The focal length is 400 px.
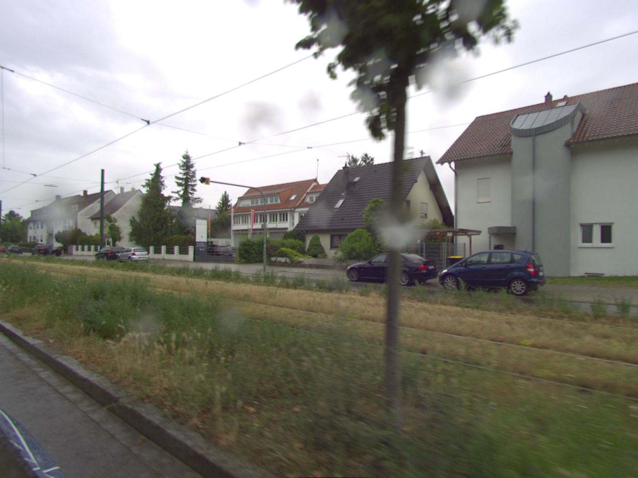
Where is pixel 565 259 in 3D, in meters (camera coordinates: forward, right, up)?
(20.10, 12.75, -1.02)

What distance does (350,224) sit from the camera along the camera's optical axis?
103 feet

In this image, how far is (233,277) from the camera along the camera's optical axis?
58.1ft

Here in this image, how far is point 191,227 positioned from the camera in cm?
4405

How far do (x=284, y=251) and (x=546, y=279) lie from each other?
19.0 meters

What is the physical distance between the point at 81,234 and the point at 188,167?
3076cm

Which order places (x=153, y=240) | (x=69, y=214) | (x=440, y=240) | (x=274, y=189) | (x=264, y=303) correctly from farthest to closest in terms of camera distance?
(x=69, y=214), (x=274, y=189), (x=153, y=240), (x=440, y=240), (x=264, y=303)

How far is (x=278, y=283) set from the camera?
620 inches

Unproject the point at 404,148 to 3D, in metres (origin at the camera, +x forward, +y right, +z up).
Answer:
(2.69, 0.58, 0.60)

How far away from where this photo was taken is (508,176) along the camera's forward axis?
75.8 feet

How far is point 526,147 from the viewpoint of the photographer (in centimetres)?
2103

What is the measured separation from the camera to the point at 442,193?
34.9 m

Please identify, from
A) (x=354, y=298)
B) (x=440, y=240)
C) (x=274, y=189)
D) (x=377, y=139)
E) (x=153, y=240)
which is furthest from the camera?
(x=274, y=189)

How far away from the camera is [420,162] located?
33135 mm

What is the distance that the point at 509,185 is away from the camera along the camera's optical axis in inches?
907

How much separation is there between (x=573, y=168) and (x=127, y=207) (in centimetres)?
6514

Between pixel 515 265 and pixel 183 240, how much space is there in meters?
34.6

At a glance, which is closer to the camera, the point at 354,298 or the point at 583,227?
the point at 354,298

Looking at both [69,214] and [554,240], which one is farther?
[69,214]

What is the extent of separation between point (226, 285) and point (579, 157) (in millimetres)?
19069

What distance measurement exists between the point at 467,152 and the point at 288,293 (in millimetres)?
17165

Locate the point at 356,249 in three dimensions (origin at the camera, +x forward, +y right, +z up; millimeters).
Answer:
(25086, 2363, -637)

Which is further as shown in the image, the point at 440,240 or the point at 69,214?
the point at 69,214
